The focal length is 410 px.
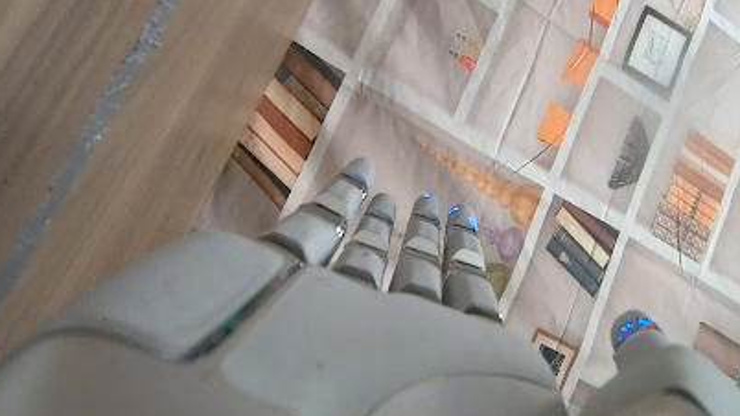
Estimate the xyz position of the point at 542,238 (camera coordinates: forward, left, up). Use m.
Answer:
(0.557, -0.250, -0.041)

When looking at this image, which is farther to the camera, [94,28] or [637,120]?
[637,120]

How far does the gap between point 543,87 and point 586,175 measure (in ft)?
0.45

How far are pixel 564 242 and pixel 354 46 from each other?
0.39m

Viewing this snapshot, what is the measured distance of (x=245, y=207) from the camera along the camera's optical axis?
1.788 ft

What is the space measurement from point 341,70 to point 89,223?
32.4 centimetres

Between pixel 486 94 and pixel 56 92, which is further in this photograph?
pixel 486 94

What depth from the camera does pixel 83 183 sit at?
30.0cm

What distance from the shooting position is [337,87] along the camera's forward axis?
1.817 ft

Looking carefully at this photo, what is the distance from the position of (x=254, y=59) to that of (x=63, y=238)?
9.25 inches

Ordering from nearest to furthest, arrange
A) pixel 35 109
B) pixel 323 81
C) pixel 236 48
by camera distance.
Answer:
pixel 35 109
pixel 236 48
pixel 323 81

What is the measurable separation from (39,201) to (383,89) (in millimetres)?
373

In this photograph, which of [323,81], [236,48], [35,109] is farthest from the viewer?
[323,81]

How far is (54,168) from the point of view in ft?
0.89

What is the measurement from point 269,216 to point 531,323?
1.233 feet

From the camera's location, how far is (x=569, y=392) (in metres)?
0.56

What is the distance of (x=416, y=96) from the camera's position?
55.4 cm

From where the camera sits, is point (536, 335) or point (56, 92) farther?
point (536, 335)

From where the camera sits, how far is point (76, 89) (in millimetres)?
255

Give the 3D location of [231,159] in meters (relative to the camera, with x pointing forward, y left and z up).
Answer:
(0.545, 0.159, 0.056)

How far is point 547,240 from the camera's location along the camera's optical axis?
21.95 inches

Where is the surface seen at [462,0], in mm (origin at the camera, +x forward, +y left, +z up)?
(554, -133, 268)

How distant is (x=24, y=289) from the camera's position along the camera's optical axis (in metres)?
0.30
